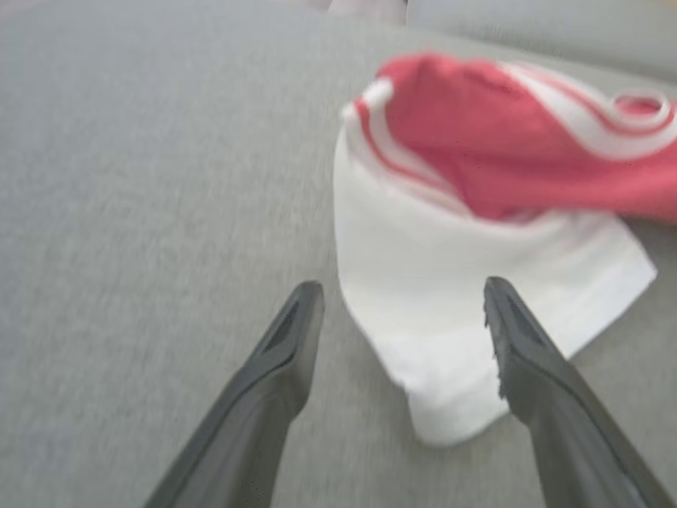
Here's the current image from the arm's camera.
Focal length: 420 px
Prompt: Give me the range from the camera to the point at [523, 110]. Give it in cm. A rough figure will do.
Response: about 14 centimeters

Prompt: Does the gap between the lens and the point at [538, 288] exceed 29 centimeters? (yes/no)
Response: no

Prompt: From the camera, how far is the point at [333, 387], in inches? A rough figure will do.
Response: about 6 inches

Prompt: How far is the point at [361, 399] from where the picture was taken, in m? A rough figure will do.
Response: about 0.14 meters

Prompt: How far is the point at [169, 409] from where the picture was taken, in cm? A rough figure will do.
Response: about 14 centimeters

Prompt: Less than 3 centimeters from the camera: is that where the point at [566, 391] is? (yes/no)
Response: no

